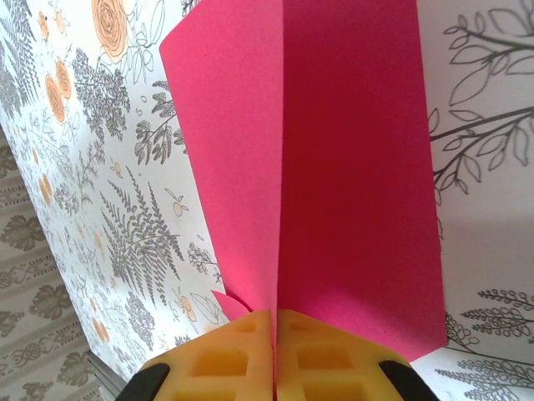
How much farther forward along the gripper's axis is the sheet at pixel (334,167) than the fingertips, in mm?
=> 17mm forward.
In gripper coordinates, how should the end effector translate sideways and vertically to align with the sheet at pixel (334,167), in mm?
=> 17mm right / 42mm up.
